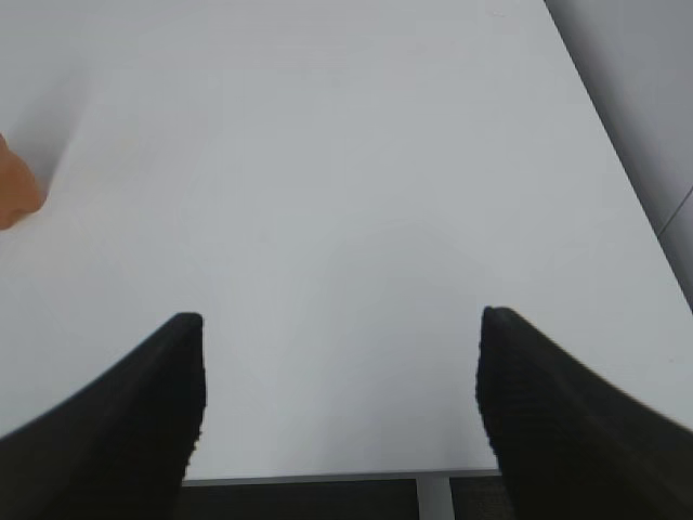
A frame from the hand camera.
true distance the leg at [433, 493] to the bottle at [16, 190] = 38.9 cm
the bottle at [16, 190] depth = 42.3 cm
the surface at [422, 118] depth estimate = 52.2 cm
